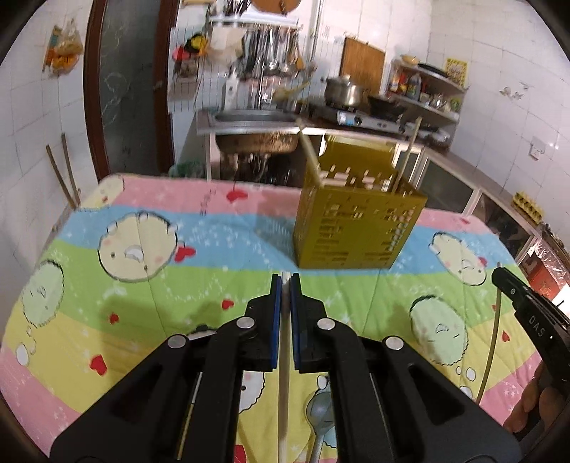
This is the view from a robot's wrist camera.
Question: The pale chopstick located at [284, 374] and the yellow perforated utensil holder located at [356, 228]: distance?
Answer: About 19.9 centimetres

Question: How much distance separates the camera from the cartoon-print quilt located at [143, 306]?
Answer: About 20.8 centimetres

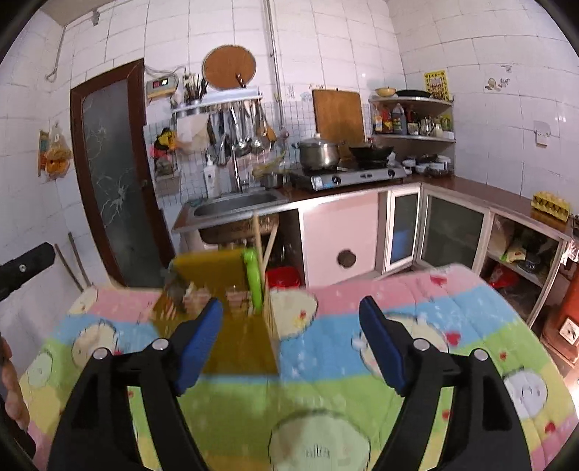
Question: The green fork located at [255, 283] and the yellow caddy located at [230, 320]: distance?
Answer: About 6.3 centimetres

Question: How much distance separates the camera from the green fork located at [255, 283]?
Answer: About 28.1 centimetres

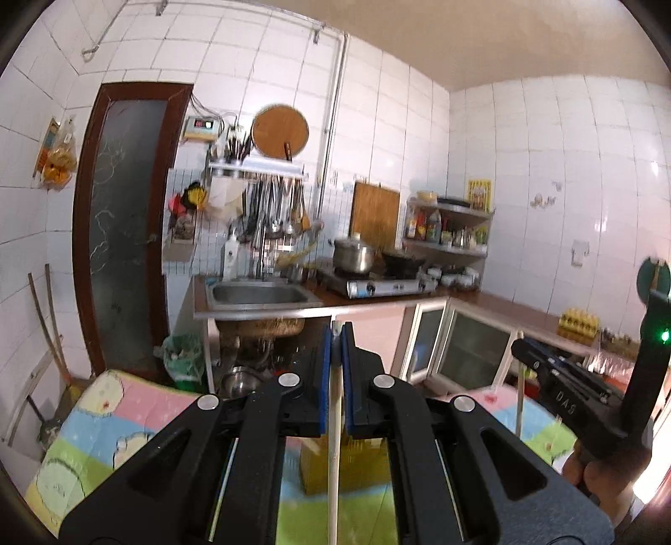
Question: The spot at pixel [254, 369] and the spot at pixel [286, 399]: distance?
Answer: About 142.0 centimetres

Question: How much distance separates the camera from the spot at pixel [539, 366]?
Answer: About 14.4 centimetres

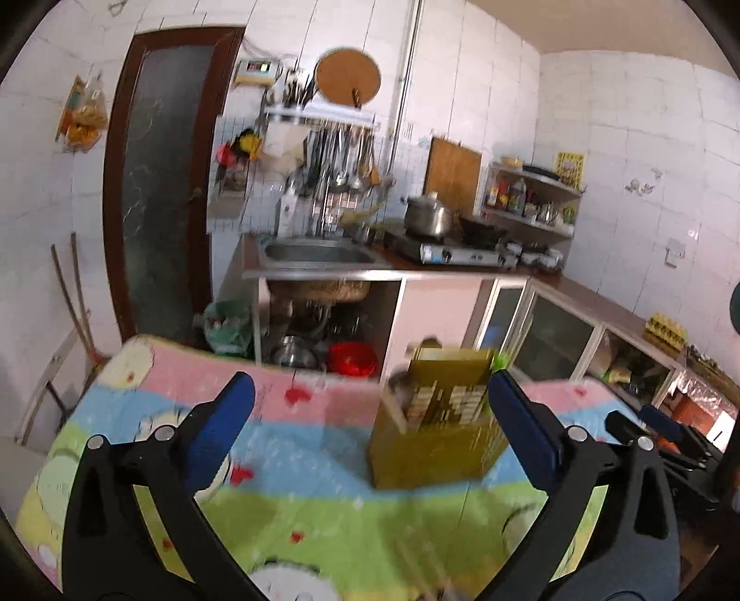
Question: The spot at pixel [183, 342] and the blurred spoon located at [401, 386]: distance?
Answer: About 162.5 centimetres

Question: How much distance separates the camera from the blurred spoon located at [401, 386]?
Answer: About 29.3 centimetres

